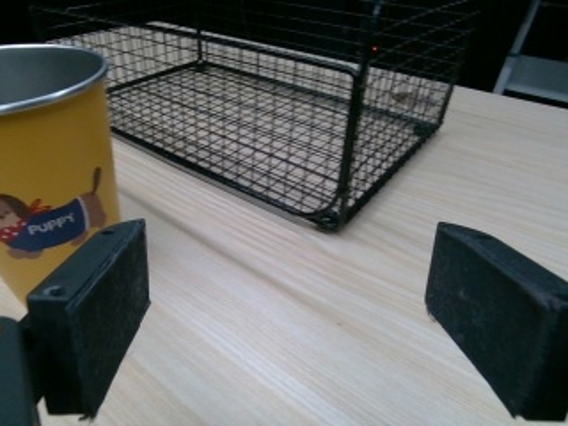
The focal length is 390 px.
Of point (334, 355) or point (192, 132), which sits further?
point (192, 132)

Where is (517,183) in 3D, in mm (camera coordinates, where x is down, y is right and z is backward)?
(-23, 183, -320)

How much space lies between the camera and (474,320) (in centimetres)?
8.3

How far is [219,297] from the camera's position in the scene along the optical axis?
0.205 m

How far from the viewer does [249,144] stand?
0.336 metres

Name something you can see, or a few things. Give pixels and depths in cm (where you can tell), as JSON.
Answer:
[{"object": "cup", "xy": [7, 160], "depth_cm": 12.8}, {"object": "basket", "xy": [274, 107]}]

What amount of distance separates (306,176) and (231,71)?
10.42 inches

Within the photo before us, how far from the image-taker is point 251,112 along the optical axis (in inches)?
15.60

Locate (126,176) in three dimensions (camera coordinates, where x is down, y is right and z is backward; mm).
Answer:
(-29, -123, -292)

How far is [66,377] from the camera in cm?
5.9

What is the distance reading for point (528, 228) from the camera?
0.274 metres

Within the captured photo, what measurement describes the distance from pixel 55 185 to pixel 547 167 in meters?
0.371

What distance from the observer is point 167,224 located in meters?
0.250

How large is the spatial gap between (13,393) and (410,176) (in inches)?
12.19

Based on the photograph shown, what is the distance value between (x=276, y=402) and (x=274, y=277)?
0.071 m

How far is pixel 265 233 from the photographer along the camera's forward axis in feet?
0.819

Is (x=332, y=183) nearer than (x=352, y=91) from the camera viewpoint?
No
